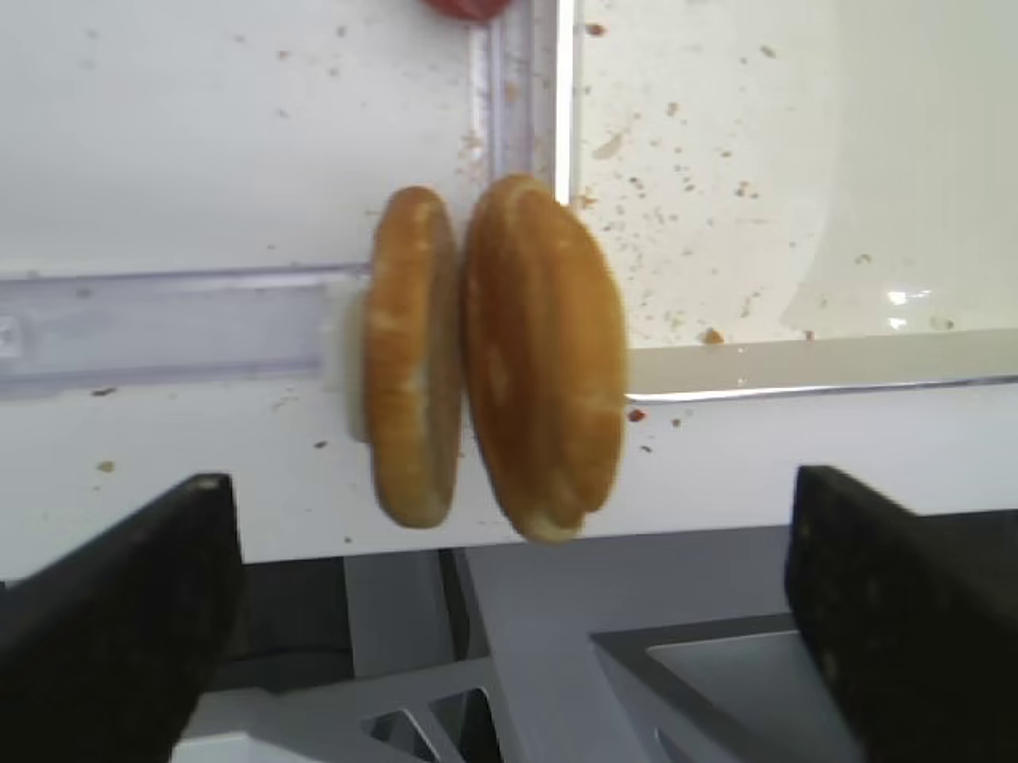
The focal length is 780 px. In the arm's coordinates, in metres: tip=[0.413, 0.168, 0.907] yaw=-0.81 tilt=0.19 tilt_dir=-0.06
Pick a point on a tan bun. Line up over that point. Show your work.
Tan bun: at (543, 310)
Where the gripper would land: (466, 377)
Error right in the picture ≈ 0.013 m
Error up in the picture ≈ 0.024 m
Picture right, in the arm's axes = (cos(yaw), sin(yaw)) = (cos(-0.81), sin(-0.81)) = (0.689, -0.724)
Picture up, in the arm's axes = (-sin(yaw), cos(yaw)) = (0.724, 0.689)
Move = error right * picture right + error up * picture up = 0.013 * (0.689, -0.724) + 0.024 * (0.724, 0.689) = (0.026, 0.007) m
Goal = tip + move = (0.413, 0.168) + (0.026, 0.007) = (0.439, 0.175) m
Distance to move = sqrt(0.026^2 + 0.007^2) = 0.027 m
Lined up before moving (within 0.02 m)? 0.027 >= 0.02, so no
